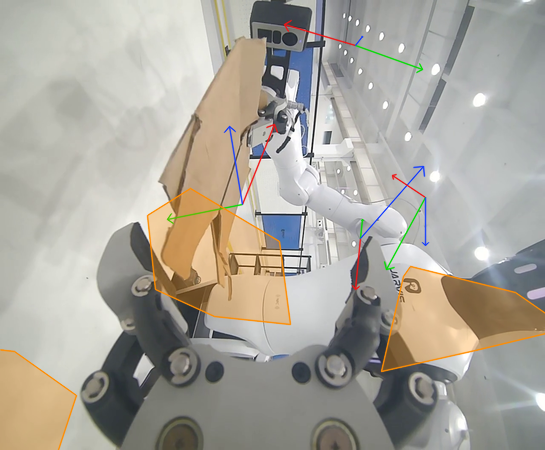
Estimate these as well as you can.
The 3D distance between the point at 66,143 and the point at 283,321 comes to 51 cm.
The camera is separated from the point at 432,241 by 396 cm.
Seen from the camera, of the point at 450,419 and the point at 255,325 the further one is the point at 255,325.
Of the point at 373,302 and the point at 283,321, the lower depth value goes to the point at 373,302.
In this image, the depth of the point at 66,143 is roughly 19 cm.
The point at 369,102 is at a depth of 548 cm.
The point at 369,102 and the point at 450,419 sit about 699 cm from each other.
